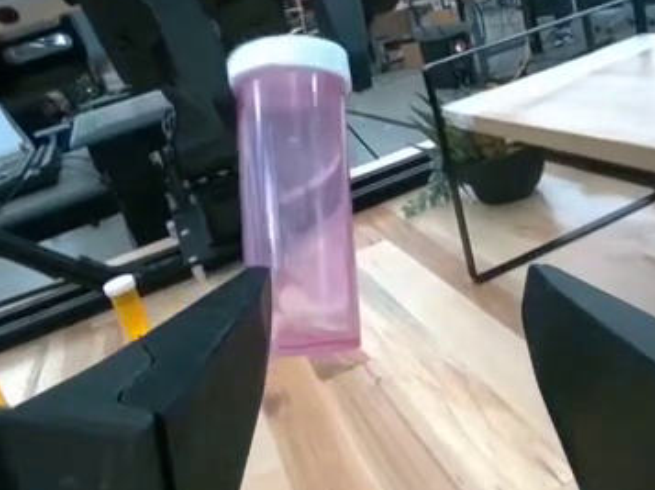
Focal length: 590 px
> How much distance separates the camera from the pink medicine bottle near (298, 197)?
11.6 cm
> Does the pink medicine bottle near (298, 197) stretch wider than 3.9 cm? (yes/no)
no
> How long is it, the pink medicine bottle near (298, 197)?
6.3 cm
